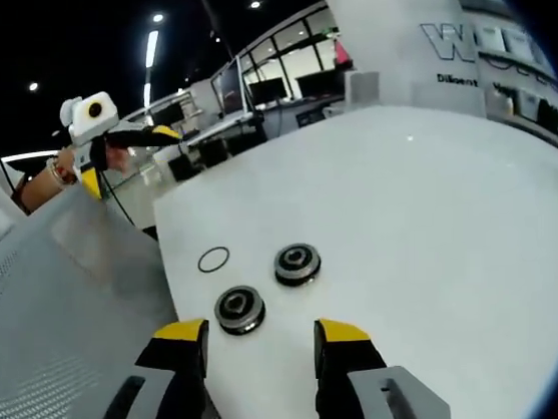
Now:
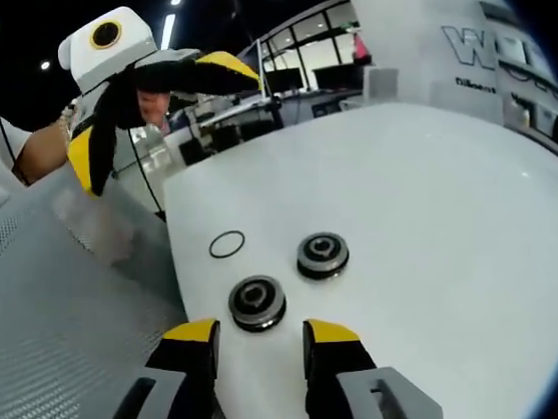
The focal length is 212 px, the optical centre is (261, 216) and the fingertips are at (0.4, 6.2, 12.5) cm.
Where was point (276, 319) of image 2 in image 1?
[256, 322]
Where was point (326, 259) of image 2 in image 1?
[299, 267]
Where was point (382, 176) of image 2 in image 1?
[358, 184]
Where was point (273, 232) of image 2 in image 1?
[255, 245]
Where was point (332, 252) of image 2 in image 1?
[304, 261]
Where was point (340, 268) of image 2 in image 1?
[313, 274]
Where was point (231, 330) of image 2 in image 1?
[218, 333]
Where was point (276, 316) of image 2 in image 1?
[257, 320]
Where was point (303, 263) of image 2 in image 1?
[279, 272]
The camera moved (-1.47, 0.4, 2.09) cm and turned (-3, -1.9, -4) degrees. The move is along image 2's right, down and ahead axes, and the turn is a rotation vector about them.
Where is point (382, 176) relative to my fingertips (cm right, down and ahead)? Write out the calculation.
In image 1: (358, 184)
Lens distortion: too large to triangulate
Estimated depth ≈ 26.9 cm
Right of the camera ≈ 17.6 cm
Down from the camera ≈ -5.8 cm
From the fingertips = (right, down, depth) - fingertips = (17.6, -5.8, 26.9) - (0.4, 6.2, 12.5) = (17.2, -12.0, 14.4) cm
Would the fingertips close on that exact spot? no
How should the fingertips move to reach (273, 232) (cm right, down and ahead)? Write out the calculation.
In image 1: (255, 245)
Lens distortion: small
With the camera's turn undone = (255, 245) rotated by (3, 1.9, 4) degrees = (260, 234)
Shift in x = 260 - 273 = -13 px
Pixels from centre = 260 - 261 = -1 px
Depth = (focal length · move right - pixels from centre · move ahead) / shift = (212 · (-1.47) - (-1) · 2.09) / (-13) = (-311.64 - (-2.09)) / (-13) = -309.55 / (-13) = 23.8 cm
Right of the camera = (x - centre x) · depth / focal length = (273 - 261) · 23.8 / 212 = 1.3 cm
Down from the camera = (y - centre y) · depth / focal length = (232 - 216) · 23.8 / 212 = 1.8 cm
From the fingertips = (right, down, depth) - fingertips = (1.3, 1.8, 23.8) - (0.4, 6.2, 12.5) = (0.9, -4.4, 11.3) cm
Would the fingertips close on that exact spot? no
